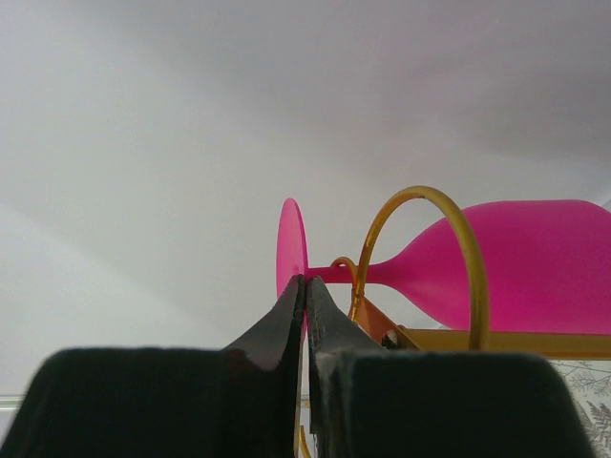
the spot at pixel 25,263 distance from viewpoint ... 44.5 centimeters
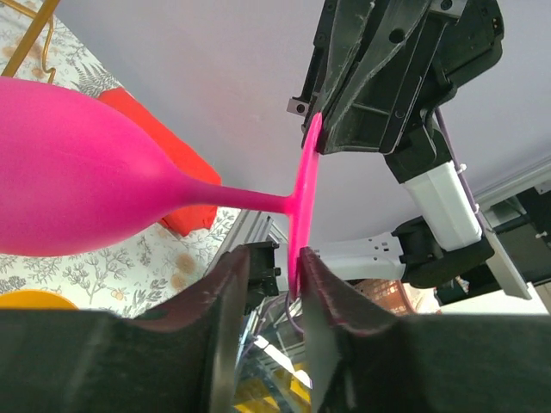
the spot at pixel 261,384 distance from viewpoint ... 58.3 centimeters
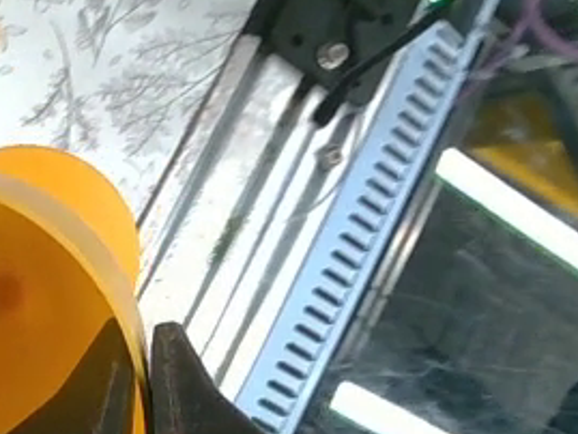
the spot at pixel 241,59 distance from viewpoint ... 43.9 centimeters
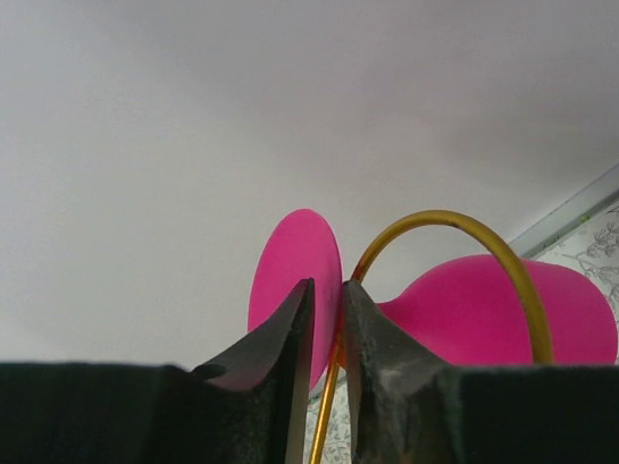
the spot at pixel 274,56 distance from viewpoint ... 26.0 centimeters
